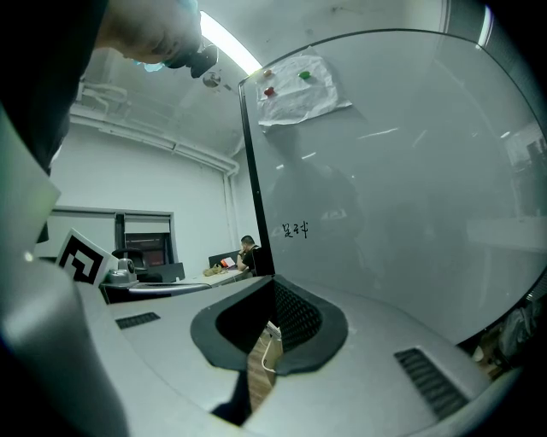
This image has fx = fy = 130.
<question>Distance between the whiteboard located at <385, 189> and pixel <177, 219> please
Use mm. Roughly is fine. Answer in JSON.</question>
<answer>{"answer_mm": 2357}</answer>
<question>I'd like the distance from the camera to the whiteboard located at <385, 189>. Use mm. Roughly is fine. Answer in JSON.</question>
<answer>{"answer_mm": 162}</answer>
<question>How far is pixel <238, 132> from pixel <282, 135>, in mm? Roughly is fine. Answer in JSON.</question>
<answer>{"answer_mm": 2989}</answer>
<question>Camera-to-pixel <238, 132> range, in mm? Roughly is fine. Answer in JSON.</question>
<answer>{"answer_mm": 2573}</answer>
<question>which one closer to camera, pixel <332, 234> or pixel <176, 158>? Answer in JSON.</question>
<answer>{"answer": "pixel <332, 234>"}</answer>
<question>How much more distant than pixel <314, 184> is pixel <177, 219>, in mm? Roughly is fine. Answer in JSON.</question>
<answer>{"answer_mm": 1567}</answer>
